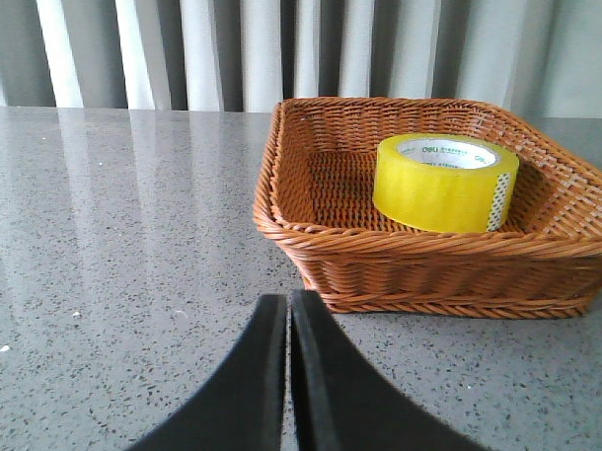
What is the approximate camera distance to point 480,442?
9.25 inches

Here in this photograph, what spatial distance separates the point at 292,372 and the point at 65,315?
0.248 m

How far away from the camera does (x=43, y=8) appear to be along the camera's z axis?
0.672 meters

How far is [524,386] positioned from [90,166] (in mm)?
469

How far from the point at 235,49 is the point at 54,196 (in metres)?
0.389

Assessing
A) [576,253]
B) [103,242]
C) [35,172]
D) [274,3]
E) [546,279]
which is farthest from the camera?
[274,3]

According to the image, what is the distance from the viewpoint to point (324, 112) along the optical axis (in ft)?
1.785

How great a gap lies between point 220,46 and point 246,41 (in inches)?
1.53

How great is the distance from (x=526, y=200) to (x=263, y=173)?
231 millimetres

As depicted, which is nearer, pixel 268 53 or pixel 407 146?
pixel 407 146

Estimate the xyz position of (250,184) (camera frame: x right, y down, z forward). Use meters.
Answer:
(-0.053, -0.043, 0.506)

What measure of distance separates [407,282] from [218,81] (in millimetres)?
539

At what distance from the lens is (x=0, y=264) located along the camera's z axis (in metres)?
0.360

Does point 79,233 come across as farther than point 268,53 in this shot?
No

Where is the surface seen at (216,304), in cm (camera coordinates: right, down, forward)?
(-5.6, 5.2, 32.4)

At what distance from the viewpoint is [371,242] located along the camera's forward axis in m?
0.264

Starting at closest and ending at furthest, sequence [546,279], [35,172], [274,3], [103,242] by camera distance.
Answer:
1. [546,279]
2. [103,242]
3. [35,172]
4. [274,3]

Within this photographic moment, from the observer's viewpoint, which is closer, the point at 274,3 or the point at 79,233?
the point at 79,233

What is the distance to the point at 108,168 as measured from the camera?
0.536 metres

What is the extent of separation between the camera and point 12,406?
248 mm

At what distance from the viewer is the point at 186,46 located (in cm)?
71.2

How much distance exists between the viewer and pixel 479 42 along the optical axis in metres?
0.713

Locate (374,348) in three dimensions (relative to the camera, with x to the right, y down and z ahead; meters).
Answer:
(0.043, 0.071, 0.287)
